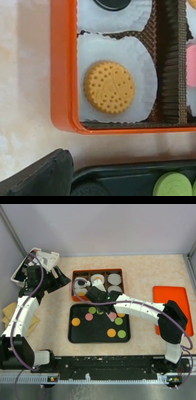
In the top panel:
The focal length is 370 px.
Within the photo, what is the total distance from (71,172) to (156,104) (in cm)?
21.5

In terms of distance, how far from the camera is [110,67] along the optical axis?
0.342 m

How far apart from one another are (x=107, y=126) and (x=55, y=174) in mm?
175

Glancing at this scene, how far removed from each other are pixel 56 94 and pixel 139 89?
0.081m

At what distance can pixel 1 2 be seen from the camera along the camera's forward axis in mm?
323

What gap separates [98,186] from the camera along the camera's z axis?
0.333 meters

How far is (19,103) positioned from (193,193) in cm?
20.0

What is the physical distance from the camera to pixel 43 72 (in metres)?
0.333

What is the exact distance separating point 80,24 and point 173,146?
0.508 ft

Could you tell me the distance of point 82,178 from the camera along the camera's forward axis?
13.15 inches

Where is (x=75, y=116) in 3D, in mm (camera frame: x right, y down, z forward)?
(-16, 14, 287)

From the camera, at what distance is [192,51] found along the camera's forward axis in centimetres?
37.3

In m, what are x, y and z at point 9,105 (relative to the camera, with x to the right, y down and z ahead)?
(-0.070, 0.007, 0.322)

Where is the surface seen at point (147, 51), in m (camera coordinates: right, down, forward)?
(0.048, -0.045, 0.356)

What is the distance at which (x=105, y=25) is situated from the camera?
0.345 meters

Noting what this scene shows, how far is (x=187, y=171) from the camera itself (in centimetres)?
38.3

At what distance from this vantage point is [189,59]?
0.372 metres
